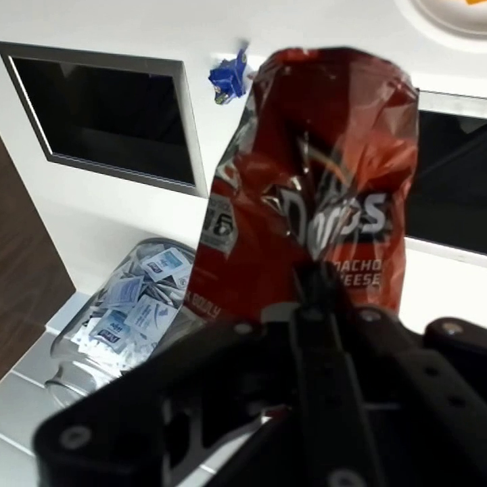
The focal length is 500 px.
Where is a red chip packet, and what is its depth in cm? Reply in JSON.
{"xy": [314, 174], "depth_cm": 15.3}
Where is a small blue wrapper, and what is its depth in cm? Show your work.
Position in the image: (226, 75)
Endpoints: (225, 59), (237, 96)
Apparent size = sqrt((237 - 225)^2 + (96 - 59)^2) = 39 px
Real size: about 3.7 cm
Depth = focal length * real size / apparent size = 500 * 3.7 / 39 = 47.4 cm
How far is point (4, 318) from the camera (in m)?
0.917
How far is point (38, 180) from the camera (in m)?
0.836
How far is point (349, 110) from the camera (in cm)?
15.1
